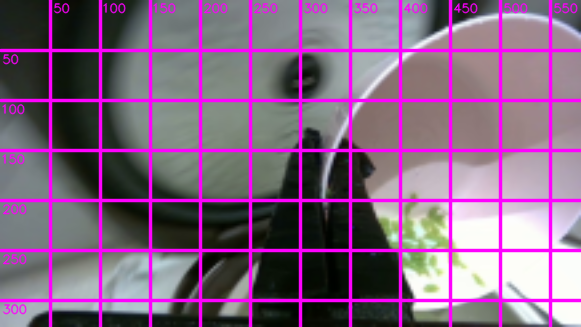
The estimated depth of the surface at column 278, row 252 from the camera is eight centimetres.
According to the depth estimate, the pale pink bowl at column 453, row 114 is fifteen centimetres from the camera.
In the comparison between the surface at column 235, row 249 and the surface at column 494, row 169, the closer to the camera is the surface at column 494, row 169.
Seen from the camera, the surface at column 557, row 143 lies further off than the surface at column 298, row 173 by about three centimetres.
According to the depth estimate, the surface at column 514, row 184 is fifteen centimetres from the camera.
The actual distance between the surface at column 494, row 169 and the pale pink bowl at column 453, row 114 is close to four centimetres.
